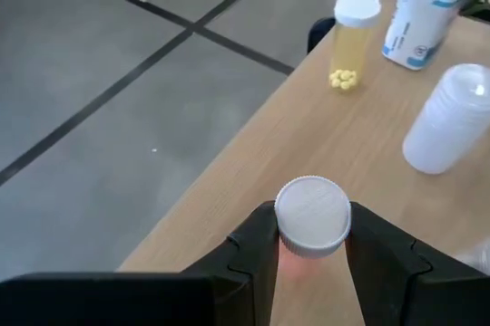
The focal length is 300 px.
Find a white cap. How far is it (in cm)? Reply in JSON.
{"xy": [311, 215], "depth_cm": 10.0}
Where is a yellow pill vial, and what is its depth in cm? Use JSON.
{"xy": [354, 45], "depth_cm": 18.8}
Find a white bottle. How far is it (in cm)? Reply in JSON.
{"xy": [455, 118], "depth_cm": 14.2}
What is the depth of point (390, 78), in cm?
22.5
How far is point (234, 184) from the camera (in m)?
0.179
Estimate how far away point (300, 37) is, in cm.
174.4
